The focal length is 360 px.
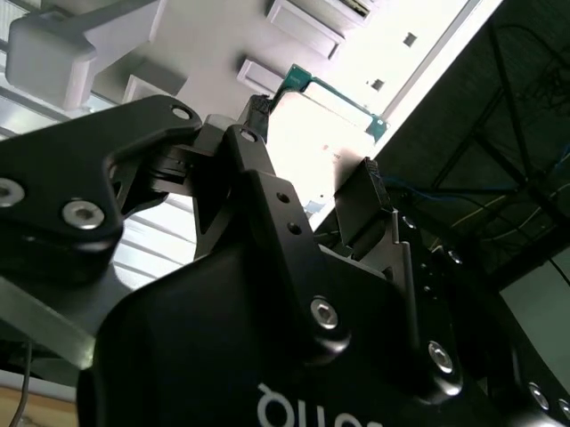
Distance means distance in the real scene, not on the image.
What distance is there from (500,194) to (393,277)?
111.2 cm

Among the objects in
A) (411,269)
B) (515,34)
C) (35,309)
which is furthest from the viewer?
(515,34)

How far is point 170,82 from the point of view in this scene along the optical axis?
265mm

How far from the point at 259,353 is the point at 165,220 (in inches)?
13.27

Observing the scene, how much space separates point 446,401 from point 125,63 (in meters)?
0.299

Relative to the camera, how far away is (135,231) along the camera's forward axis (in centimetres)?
38.7

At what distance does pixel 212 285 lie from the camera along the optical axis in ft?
0.232

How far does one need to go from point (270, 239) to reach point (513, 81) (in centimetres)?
129.8

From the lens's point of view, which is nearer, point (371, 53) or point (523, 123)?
point (371, 53)

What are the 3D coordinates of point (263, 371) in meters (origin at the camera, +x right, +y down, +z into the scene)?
(-0.003, 0.028, 0.061)

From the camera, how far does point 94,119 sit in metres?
0.085

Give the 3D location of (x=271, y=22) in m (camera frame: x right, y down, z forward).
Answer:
(-0.008, -0.134, 0.247)

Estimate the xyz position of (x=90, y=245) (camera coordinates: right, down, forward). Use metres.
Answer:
(-0.033, 0.006, 0.060)

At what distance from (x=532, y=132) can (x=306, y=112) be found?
4.445 feet

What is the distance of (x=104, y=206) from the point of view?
66 mm

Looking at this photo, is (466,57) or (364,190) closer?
(364,190)

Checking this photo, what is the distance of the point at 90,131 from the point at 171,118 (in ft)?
0.084

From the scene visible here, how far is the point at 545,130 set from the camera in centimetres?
117.6

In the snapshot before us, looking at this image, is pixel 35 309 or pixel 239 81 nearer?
pixel 35 309

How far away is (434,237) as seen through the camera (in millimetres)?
1432

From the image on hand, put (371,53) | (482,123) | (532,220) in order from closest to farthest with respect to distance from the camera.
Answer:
(371,53) < (482,123) < (532,220)

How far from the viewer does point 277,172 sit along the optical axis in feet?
0.494

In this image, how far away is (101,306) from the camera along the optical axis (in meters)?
0.063
